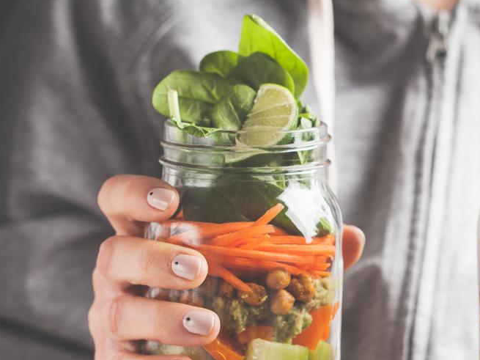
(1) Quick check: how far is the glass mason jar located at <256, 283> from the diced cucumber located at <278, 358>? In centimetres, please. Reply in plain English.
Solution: It comes to 3.3 cm.
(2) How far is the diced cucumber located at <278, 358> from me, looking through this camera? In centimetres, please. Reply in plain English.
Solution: It's about 50.5 cm away.
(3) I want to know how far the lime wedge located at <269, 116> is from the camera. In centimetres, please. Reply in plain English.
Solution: 50.7 cm or so.
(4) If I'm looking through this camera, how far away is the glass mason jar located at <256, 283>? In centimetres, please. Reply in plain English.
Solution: Around 50.3 cm.
